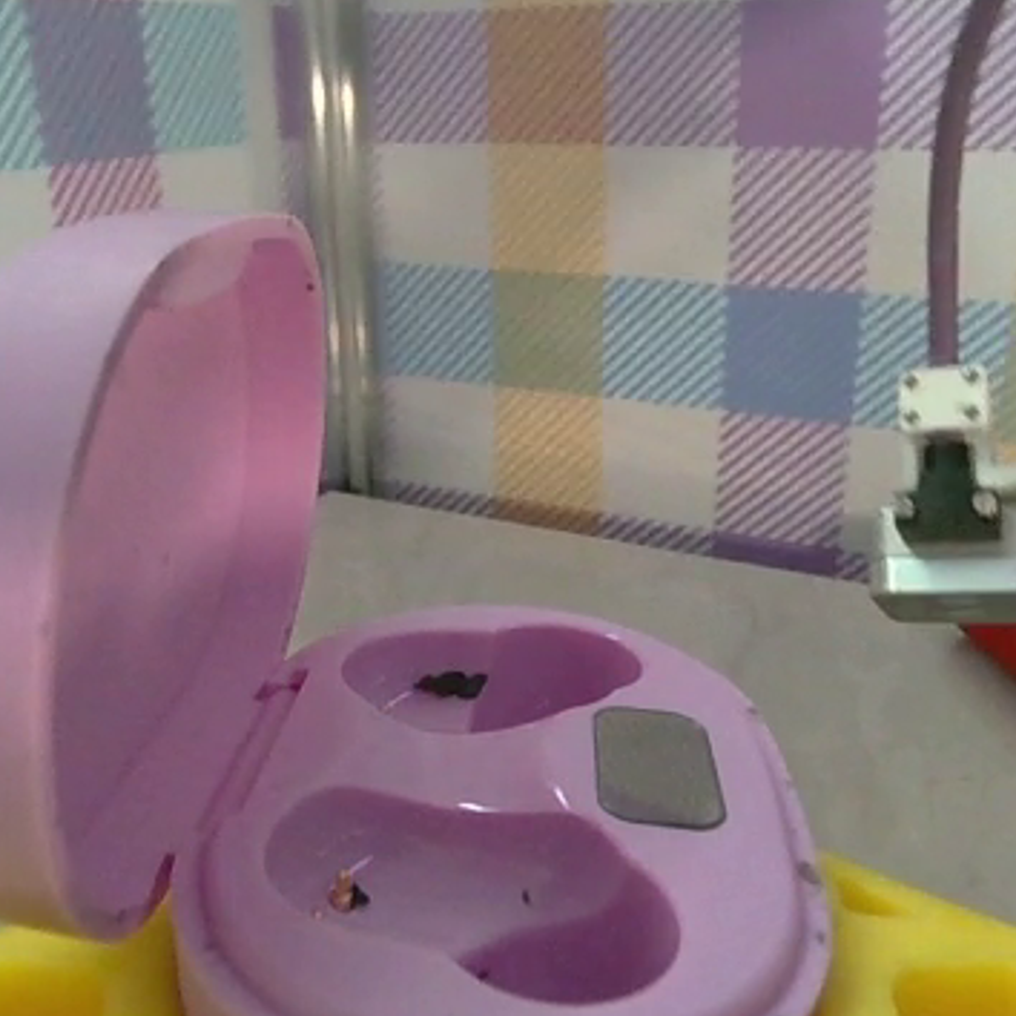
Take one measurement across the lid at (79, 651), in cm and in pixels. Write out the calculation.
Actual size ≈ 4.1 cm
Edges: (36, 924), (150, 212)
Size in pixels = √((150 - 36)² + (924 - 212)²) = 721 px
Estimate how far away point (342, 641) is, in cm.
9.5
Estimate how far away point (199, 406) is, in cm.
8.8
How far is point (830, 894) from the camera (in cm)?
7.7
